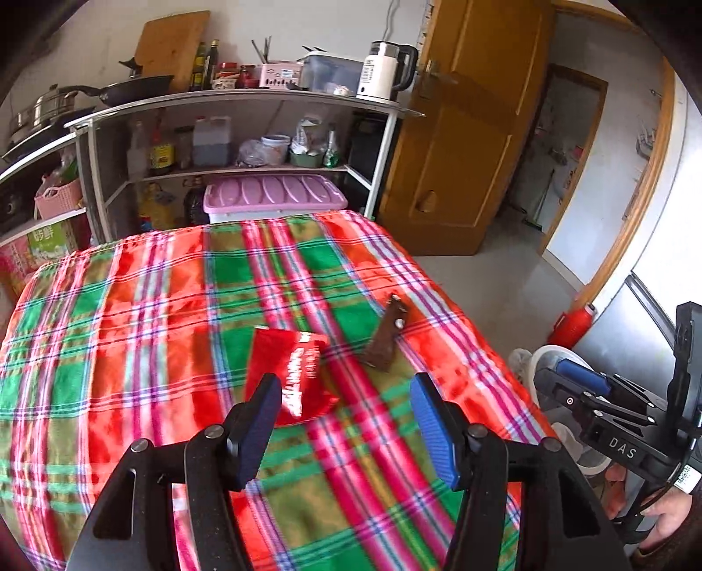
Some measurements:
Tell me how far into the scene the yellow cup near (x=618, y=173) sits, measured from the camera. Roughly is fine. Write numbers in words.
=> can't see any yellow cup
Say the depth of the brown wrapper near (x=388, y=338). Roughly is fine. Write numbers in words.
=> twenty-four centimetres
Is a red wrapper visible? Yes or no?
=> yes
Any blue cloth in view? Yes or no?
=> no
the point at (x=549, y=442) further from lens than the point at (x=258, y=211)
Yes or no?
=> no
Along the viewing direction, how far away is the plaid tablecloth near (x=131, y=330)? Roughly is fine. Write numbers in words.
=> nineteen centimetres
